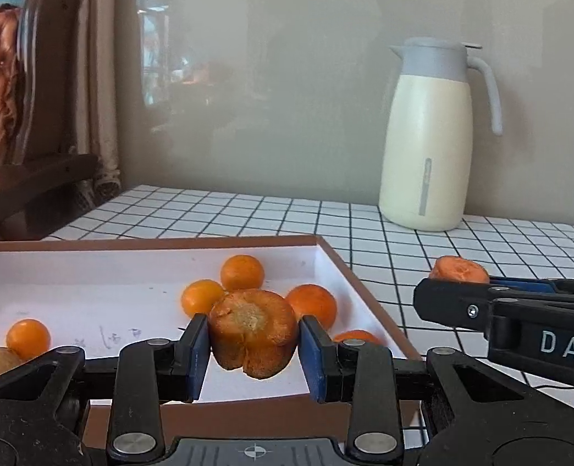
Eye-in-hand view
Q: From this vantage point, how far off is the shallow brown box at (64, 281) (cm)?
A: 34.6 cm
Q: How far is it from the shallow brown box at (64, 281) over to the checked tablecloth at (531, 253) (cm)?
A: 57.5 cm
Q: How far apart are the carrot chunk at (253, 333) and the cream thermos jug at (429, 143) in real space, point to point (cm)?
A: 46.3 cm
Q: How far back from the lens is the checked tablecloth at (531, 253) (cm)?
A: 50.4 cm
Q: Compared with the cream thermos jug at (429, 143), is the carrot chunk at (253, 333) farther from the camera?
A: no
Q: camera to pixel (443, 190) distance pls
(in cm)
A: 53.9 cm
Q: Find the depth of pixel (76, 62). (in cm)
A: 62.3 cm
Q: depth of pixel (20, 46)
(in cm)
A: 51.4 cm
